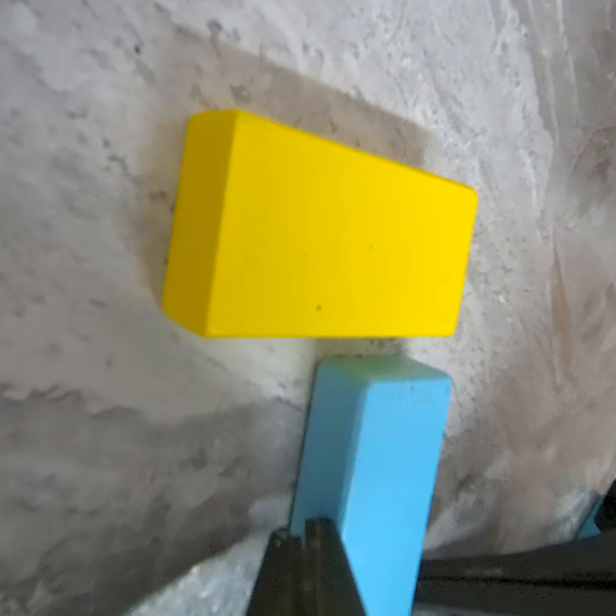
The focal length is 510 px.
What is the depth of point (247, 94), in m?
0.086
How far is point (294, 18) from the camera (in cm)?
9.0
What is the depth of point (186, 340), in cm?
8.6
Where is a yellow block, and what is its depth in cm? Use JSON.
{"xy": [319, 236], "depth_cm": 8.1}
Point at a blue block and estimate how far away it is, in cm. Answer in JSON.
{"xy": [380, 399], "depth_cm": 9.3}
